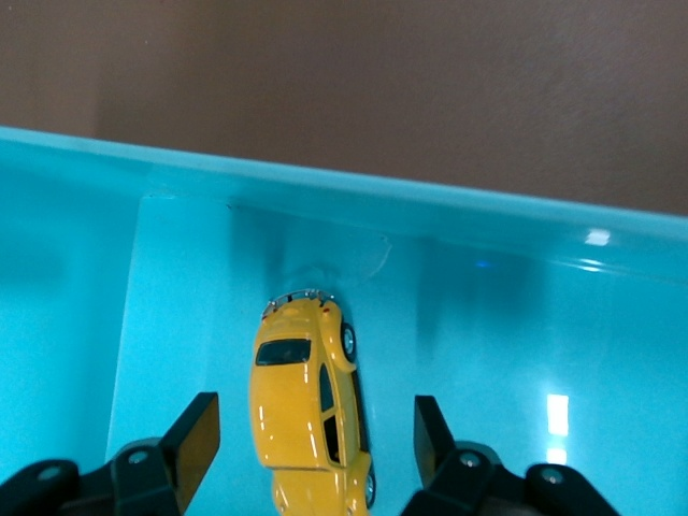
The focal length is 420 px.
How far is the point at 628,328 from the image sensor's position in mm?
169

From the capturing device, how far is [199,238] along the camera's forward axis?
9.43 inches

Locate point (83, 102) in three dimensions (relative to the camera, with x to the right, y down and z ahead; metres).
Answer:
(-0.170, -0.102, 0.267)

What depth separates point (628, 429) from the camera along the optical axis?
0.558ft

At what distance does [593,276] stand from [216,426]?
163 mm

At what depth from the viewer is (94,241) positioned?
0.774 feet

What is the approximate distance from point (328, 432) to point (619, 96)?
0.619 feet

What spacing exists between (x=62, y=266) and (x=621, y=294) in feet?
0.883

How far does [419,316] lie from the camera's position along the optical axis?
198mm

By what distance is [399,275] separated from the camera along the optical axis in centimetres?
20.1

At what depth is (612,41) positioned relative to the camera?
0.169m

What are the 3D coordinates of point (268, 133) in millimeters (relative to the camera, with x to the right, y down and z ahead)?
(-42, -67, 223)

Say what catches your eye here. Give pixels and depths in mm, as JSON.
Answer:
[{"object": "car", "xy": [307, 404], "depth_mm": 179}, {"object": "bin floor", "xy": [515, 343], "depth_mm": 184}]

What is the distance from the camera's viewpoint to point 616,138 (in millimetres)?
169

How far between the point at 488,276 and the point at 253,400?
12.0 cm

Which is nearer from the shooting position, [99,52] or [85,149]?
[85,149]

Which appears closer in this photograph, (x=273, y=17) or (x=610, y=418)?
(x=610, y=418)
